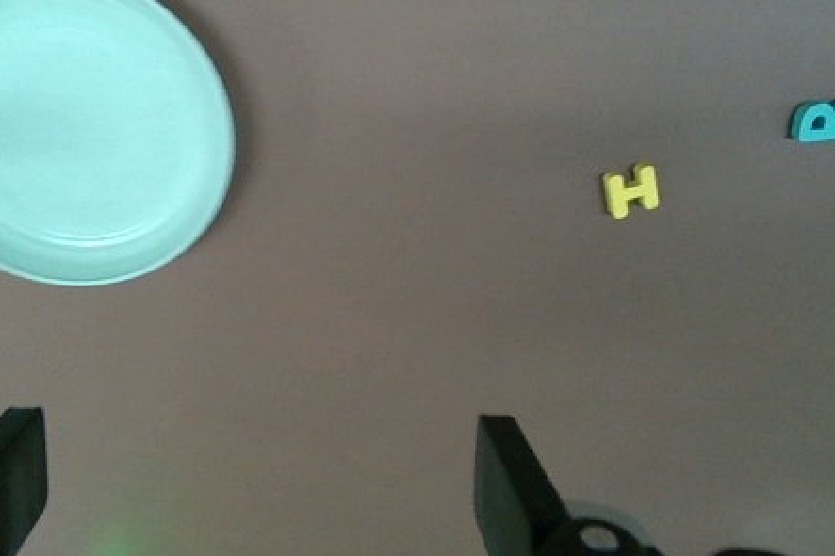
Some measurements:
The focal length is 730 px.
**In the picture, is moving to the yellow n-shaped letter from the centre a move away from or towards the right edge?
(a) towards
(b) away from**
a

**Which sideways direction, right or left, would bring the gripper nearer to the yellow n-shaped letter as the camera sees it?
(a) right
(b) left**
a

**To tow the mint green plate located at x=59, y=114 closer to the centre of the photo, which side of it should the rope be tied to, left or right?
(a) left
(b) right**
b

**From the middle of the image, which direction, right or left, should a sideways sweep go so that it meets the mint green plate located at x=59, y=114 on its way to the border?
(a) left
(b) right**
a

